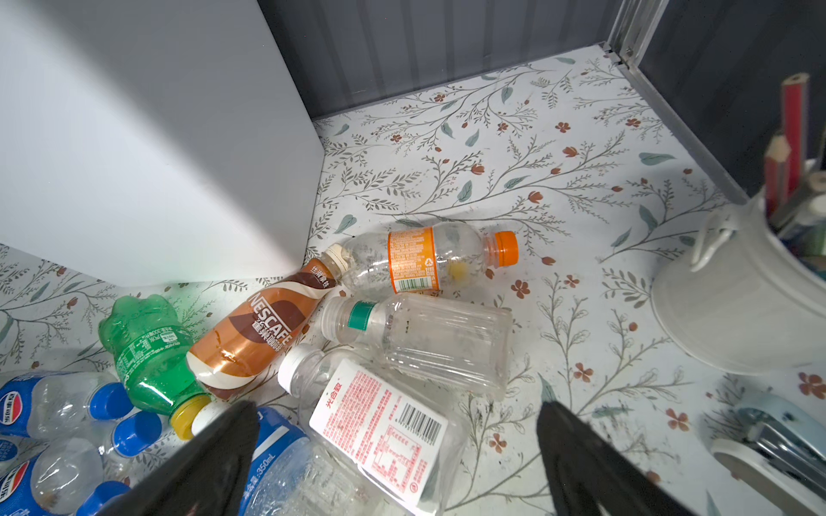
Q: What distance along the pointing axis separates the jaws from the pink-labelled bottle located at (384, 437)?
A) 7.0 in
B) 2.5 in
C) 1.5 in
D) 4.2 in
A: B)
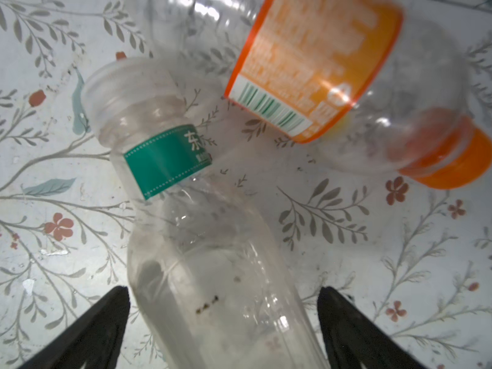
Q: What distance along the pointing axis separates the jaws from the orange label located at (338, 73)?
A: 0.4 in
